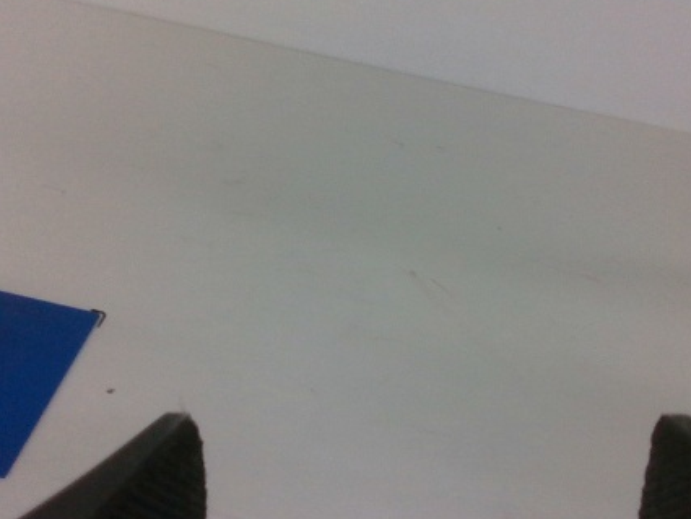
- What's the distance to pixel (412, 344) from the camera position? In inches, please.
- 17.0in, roughly.
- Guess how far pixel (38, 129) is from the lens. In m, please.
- Pixel (38, 129) sits about 0.541m away.
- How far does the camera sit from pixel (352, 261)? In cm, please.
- 47.8cm from the camera.
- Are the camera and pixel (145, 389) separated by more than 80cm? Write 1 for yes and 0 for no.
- 0
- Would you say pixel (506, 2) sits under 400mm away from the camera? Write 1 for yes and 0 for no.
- 0
